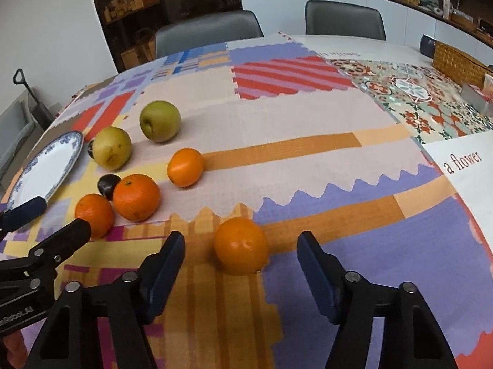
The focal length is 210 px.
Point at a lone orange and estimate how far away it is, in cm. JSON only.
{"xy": [241, 246], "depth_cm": 11.7}
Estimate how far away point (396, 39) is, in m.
0.92
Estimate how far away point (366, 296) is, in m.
0.06
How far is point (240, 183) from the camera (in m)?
0.18
